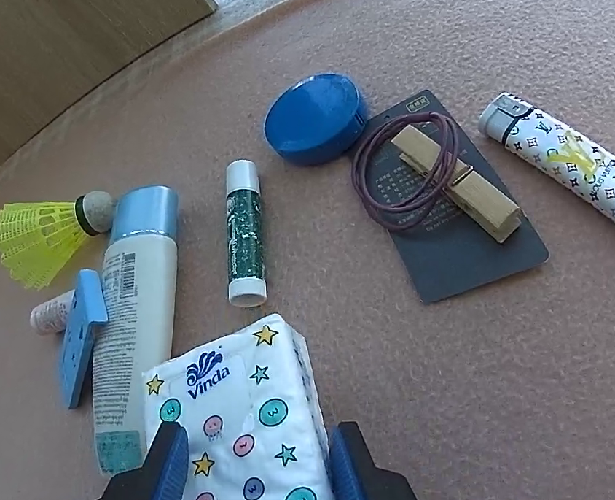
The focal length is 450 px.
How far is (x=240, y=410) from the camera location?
0.370ft

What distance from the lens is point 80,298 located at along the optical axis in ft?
0.653

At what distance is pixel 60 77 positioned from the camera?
36.4cm

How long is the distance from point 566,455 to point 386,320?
8.1 centimetres

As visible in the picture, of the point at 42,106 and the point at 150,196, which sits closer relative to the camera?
the point at 150,196

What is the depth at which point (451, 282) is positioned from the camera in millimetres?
155

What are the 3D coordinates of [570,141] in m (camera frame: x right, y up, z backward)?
(0.098, 0.043, -0.145)

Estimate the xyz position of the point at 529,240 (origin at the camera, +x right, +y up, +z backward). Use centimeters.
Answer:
(7.9, 0.6, -14.6)

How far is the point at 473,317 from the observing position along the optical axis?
0.148 meters

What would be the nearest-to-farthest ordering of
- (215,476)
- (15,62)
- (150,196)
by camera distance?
(215,476), (150,196), (15,62)

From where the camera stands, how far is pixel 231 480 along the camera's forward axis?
0.104 meters

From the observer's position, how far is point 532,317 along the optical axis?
0.138 meters

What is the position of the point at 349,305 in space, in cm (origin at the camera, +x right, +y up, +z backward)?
(1.6, -2.1, -17.1)

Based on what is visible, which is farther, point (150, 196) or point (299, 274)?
point (150, 196)

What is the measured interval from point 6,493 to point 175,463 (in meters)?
0.244

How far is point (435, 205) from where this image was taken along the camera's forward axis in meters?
0.171

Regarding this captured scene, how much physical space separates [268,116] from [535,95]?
0.127 metres

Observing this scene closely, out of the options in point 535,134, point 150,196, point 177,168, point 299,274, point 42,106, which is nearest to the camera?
point 535,134

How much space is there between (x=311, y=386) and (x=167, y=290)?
10.3 centimetres

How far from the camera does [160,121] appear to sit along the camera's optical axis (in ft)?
0.948

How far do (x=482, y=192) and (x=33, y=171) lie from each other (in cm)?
39.9

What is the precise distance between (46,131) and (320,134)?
35.0 cm

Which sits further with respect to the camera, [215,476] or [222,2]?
[222,2]
